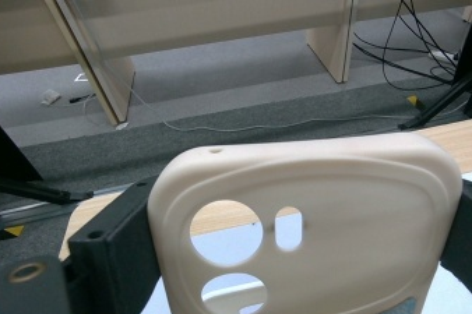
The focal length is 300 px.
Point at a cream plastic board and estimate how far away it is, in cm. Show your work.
Position in the image: (372, 186)
Edge pixels: (154, 239), (448, 231)
Apparent span = sqrt((448 - 154)^2 + (239 - 231)^2) = 294 px
Actual span: about 8.0 cm
Distance from the camera = focal length * actual span / apparent span = 300 * 8.0 / 294 = 8.2 cm
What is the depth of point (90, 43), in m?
1.27
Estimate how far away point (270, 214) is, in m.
0.08
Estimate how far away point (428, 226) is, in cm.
8.3
